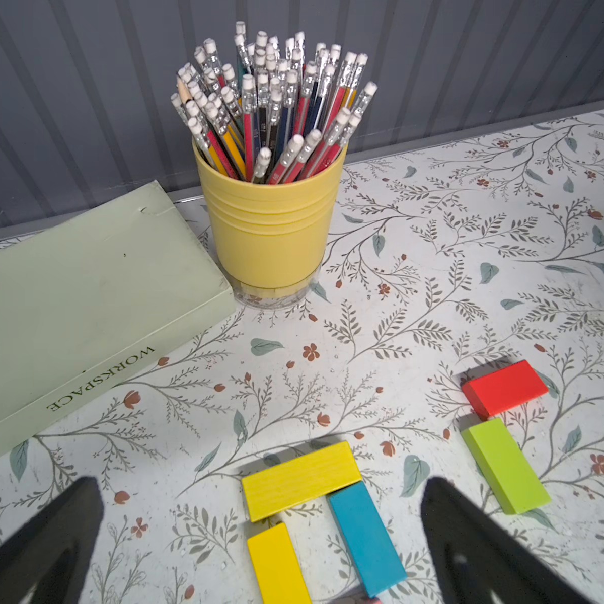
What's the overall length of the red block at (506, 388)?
It's 6.4 cm long.

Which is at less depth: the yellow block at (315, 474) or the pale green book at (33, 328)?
The yellow block is the nearer one.

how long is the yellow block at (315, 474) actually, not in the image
Around 8.8 cm, longest side.

